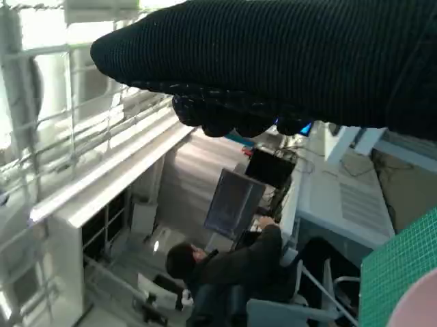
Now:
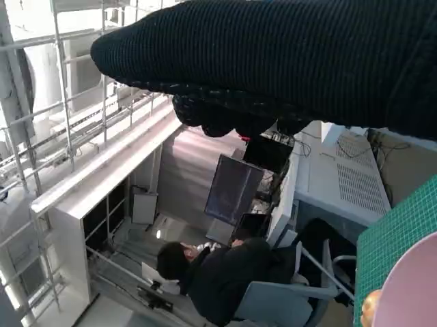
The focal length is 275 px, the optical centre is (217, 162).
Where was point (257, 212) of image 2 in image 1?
[257, 228]
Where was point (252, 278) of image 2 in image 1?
[251, 296]
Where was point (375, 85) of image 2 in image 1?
on the gripper
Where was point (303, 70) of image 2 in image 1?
on the gripper
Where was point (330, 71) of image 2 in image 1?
on the gripper
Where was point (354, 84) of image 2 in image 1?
on the gripper
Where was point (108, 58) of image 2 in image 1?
on the gripper
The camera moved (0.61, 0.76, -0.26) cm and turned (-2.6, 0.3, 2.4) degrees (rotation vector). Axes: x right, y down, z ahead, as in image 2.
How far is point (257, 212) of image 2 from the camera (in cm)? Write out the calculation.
Match in image 1: (257, 228)
Lens distortion: small
With the camera's turn undone = (257, 228) rotated by (2.6, -0.3, -2.4) degrees = (258, 213)
Disparity in x = 258 - 257 = 1 px, too small to triangulate
Estimated depth ≈ 167.3 cm
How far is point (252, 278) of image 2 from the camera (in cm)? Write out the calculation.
Match in image 1: (251, 296)
Lens distortion: small
With the camera's turn undone = (251, 296) rotated by (2.6, -0.3, -2.4) degrees = (254, 279)
Disparity in x = 254 - 252 = 2 px, too small to triangulate
Estimated depth ≈ 123.5 cm
